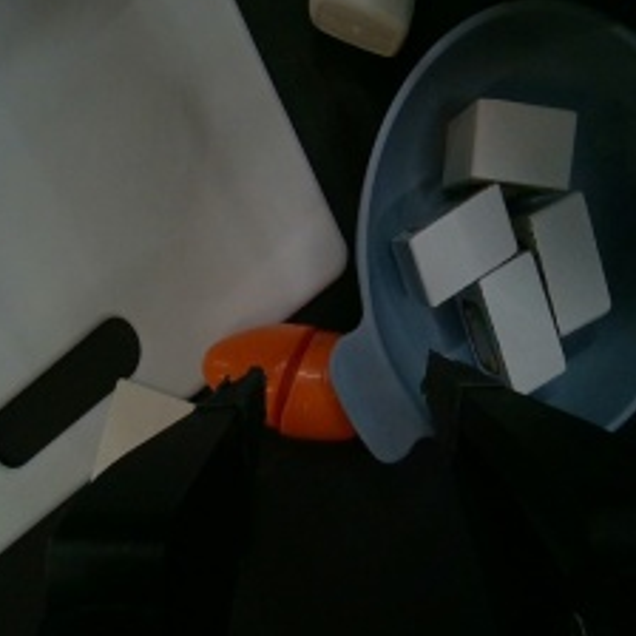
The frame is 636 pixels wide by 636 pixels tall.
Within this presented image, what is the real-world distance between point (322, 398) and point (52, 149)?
0.456 feet

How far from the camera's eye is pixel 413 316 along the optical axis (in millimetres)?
181

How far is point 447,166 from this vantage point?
172 mm

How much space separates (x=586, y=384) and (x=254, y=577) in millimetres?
151

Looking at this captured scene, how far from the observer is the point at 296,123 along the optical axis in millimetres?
189

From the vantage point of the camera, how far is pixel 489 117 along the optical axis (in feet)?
0.478

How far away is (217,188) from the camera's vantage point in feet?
0.622

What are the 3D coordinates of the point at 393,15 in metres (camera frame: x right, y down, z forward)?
(0.027, -0.081, 0.159)

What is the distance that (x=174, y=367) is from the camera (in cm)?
19.4

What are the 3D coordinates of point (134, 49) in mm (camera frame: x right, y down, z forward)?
(-76, -84, 187)

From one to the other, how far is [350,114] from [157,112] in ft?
0.266

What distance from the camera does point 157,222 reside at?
0.626 ft

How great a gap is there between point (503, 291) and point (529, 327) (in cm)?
1.3

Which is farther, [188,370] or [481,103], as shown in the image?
[188,370]

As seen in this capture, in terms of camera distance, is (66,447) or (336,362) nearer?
(336,362)

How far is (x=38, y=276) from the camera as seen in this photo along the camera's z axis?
19.3 centimetres

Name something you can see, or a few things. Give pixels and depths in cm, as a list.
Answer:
- blue bowl (509, 208): 16.3 cm
